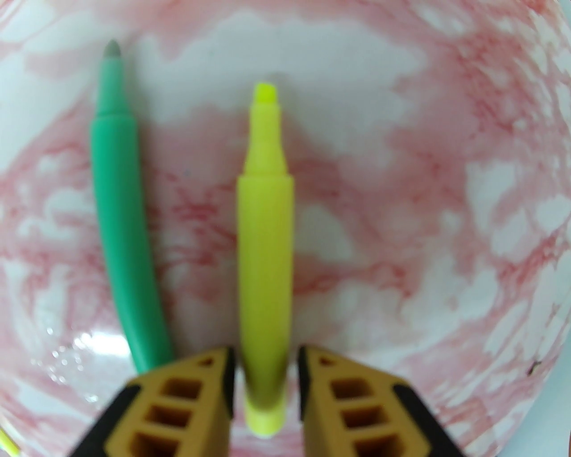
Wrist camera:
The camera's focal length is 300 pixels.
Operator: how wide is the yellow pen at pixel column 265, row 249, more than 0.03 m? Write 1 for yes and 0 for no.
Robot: 0
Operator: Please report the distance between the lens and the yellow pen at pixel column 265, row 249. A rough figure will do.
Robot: Around 3 in.
